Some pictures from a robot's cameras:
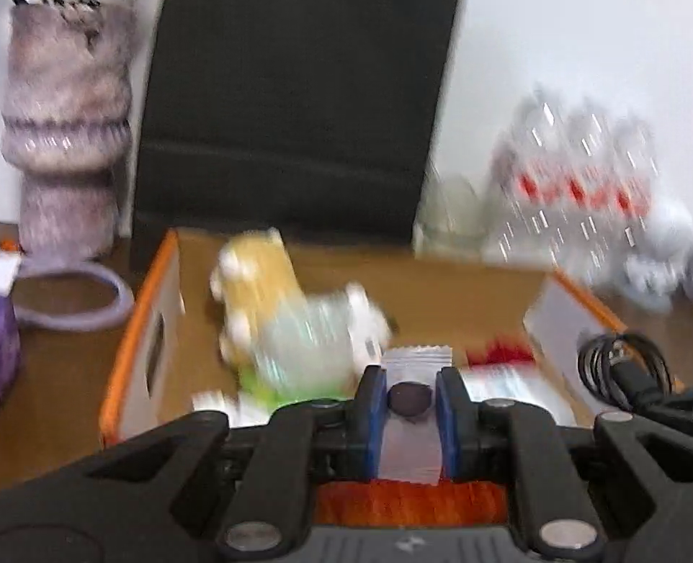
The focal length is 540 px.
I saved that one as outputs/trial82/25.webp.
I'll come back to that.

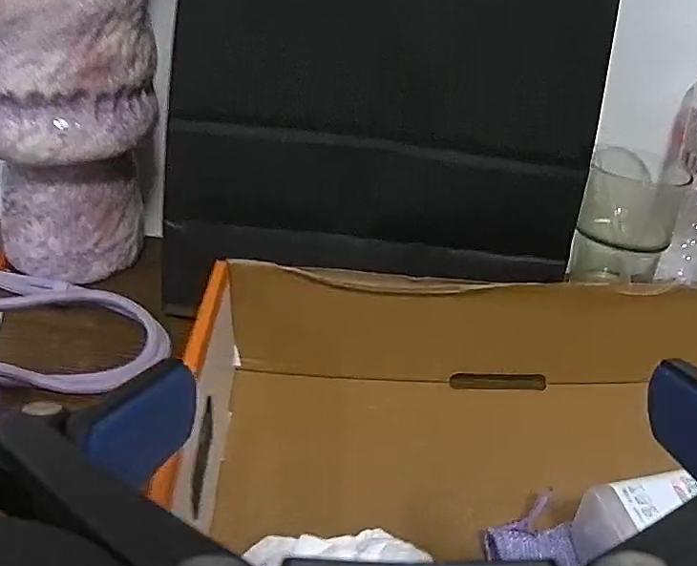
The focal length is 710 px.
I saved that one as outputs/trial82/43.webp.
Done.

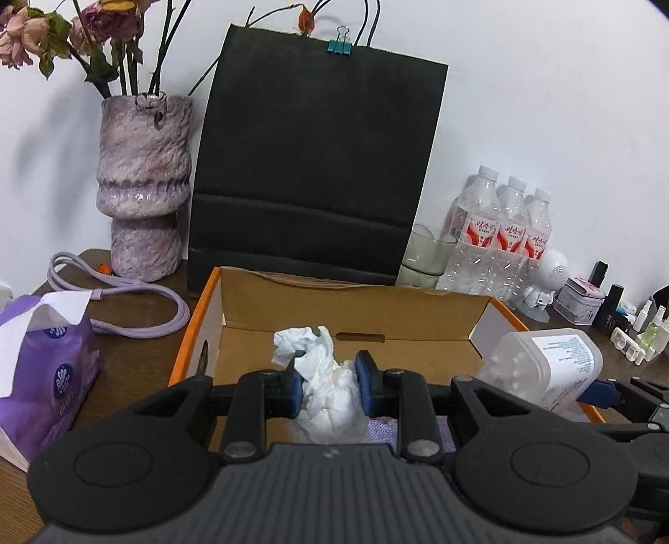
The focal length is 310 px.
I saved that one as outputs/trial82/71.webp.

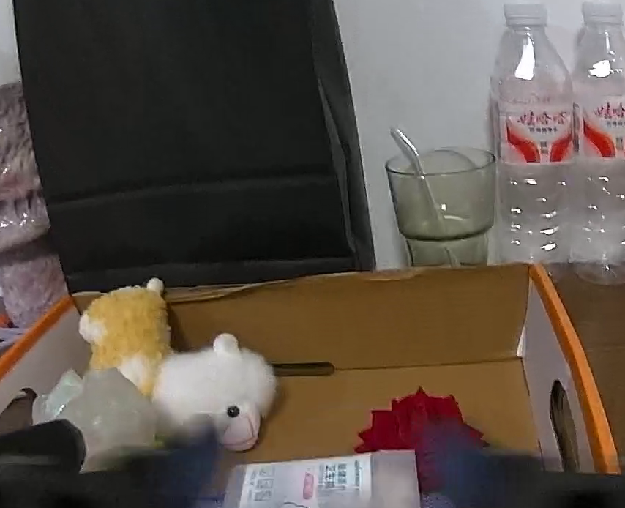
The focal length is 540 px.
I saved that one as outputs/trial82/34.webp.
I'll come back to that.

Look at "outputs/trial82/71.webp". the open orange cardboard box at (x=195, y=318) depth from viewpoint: 21cm
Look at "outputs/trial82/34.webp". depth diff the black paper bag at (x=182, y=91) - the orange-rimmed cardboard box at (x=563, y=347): 13cm
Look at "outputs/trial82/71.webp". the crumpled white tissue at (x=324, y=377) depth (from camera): 13cm
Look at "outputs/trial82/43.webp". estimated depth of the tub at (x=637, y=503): 28cm
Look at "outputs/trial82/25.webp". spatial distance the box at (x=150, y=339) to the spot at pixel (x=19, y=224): 29cm
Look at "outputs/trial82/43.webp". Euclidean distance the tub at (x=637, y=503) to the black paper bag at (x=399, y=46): 27cm
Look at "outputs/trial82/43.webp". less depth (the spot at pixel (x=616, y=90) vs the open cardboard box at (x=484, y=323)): the open cardboard box at (x=484, y=323)
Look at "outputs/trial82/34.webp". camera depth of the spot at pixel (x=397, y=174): 40cm
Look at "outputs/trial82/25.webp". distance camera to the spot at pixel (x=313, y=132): 44cm
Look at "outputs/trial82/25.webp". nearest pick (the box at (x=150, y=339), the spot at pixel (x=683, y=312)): the box at (x=150, y=339)
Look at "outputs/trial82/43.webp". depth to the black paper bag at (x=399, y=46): 39cm
